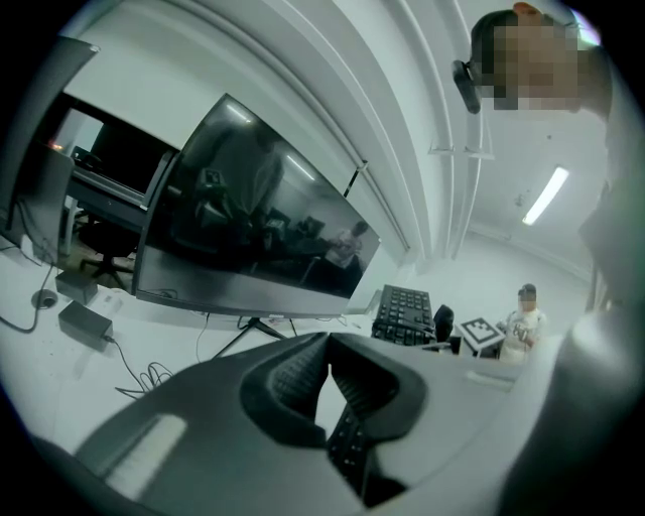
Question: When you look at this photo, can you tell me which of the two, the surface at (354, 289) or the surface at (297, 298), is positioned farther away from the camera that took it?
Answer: the surface at (354, 289)

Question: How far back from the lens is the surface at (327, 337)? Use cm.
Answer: about 10.1cm

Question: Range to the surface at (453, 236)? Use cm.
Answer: about 182.6cm

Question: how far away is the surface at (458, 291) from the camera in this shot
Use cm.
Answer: about 219.5cm

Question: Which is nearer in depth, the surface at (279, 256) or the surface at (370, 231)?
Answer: the surface at (279, 256)

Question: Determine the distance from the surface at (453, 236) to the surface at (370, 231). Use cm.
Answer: about 215.0cm

